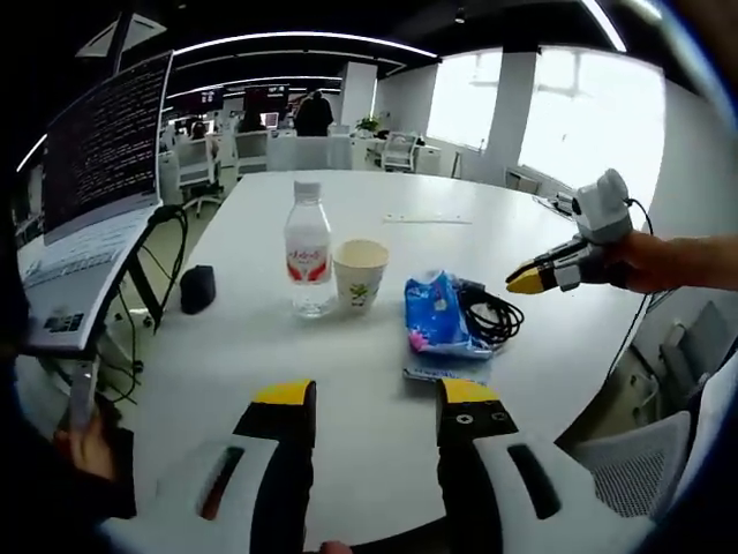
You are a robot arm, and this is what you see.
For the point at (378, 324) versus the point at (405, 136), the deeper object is the point at (405, 136).
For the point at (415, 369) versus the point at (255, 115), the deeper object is the point at (255, 115).
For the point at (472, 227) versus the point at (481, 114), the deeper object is the point at (481, 114).
